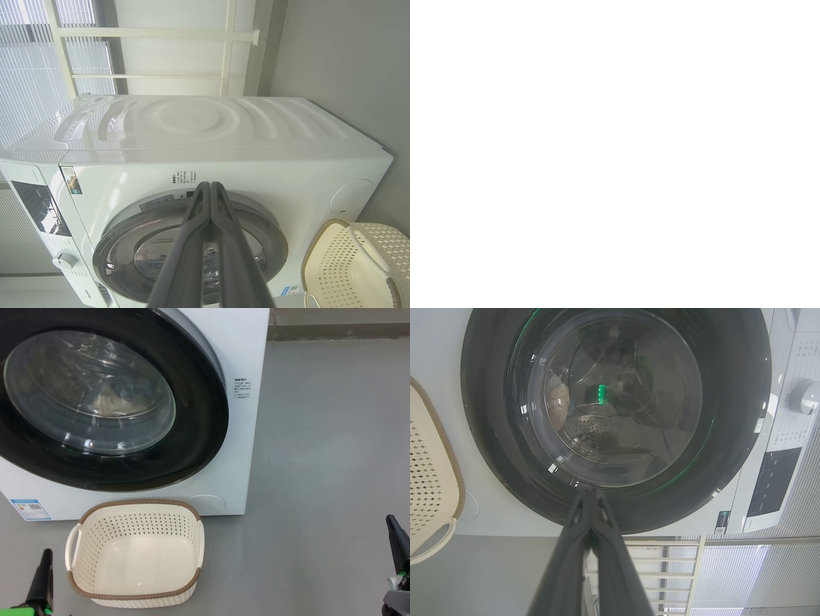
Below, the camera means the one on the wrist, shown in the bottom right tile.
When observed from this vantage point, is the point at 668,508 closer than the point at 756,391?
No

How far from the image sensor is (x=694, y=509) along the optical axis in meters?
0.39

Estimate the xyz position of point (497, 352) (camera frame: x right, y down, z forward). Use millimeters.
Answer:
(-187, -176, 320)

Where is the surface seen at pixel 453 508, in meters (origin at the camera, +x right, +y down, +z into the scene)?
(-0.331, 0.096, 0.389)

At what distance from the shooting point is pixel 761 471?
0.45 metres

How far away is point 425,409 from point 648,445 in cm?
42.0

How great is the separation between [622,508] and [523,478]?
0.20m

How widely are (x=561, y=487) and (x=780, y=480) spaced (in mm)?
476

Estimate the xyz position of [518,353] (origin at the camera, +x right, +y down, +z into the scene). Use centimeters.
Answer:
(-15.7, -17.7, 33.0)

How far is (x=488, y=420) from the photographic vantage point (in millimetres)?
342

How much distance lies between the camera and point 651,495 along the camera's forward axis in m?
0.41

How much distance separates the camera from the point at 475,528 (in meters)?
0.47

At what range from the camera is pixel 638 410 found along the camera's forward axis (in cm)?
39.8

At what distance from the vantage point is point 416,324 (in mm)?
323

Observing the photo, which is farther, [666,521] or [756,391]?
[666,521]

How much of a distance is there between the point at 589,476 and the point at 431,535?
324mm

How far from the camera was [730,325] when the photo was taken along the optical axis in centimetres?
28.7

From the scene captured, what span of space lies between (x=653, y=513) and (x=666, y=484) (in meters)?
0.06

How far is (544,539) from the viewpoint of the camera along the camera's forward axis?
480 mm

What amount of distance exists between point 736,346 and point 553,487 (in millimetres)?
371
